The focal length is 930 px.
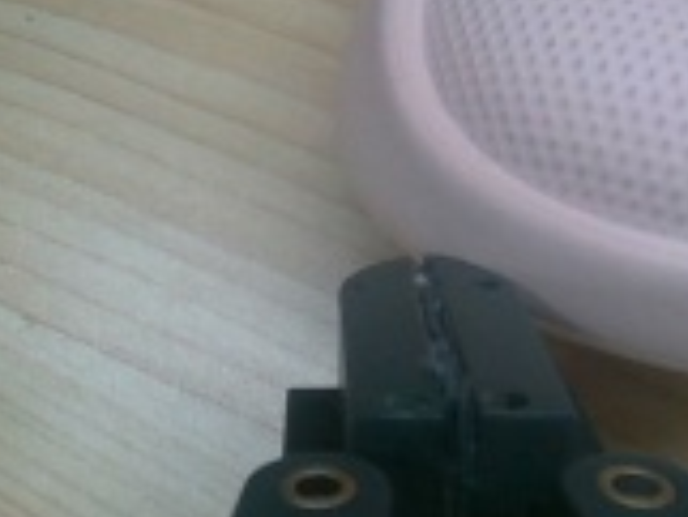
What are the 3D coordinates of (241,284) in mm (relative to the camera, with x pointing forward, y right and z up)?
(141, -16, -4)

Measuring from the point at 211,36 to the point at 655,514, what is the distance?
4.99 inches

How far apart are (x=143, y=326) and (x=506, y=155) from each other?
0.225ft

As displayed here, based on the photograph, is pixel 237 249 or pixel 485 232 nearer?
pixel 485 232

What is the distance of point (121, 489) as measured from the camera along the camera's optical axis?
12.7cm

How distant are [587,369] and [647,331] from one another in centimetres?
3.4

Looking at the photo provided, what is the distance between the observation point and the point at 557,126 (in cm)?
9.8

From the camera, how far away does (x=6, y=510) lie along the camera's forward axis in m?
0.126

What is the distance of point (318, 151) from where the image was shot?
0.152 metres

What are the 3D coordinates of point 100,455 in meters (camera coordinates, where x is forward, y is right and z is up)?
(0.129, -0.034, -0.028)

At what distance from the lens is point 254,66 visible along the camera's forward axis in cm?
16.2

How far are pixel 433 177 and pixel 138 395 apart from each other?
63 mm

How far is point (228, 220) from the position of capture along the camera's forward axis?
0.147m

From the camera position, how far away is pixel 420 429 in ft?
0.220

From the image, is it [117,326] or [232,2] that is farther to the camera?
[232,2]

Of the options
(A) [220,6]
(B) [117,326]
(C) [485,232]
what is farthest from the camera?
(A) [220,6]

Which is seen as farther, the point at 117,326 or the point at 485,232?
the point at 117,326

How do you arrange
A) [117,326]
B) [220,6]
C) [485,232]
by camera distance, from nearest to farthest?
[485,232] < [117,326] < [220,6]

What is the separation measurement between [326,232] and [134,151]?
37 millimetres

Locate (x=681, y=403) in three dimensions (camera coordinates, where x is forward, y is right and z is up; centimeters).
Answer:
(12.6, 4.6, -2.0)

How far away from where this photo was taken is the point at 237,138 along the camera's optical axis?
0.155 metres

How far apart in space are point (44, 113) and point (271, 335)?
0.061m

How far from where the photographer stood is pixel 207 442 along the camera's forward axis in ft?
0.423
